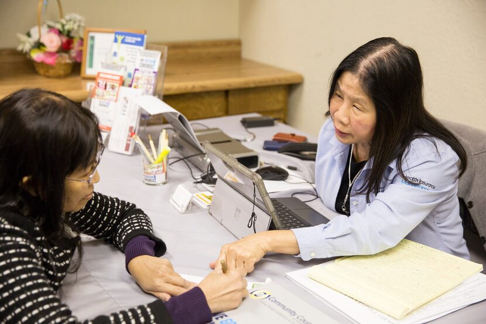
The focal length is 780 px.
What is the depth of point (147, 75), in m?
2.21
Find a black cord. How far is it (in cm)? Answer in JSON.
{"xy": [253, 214], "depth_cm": 157.2}
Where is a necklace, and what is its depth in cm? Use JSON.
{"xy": [350, 182], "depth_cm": 176.5}
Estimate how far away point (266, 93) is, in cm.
290.8
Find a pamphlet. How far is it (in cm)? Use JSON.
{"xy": [125, 121], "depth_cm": 214.4}
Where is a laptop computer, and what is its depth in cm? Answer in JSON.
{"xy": [249, 192], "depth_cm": 157.5}
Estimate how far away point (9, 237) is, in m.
1.27
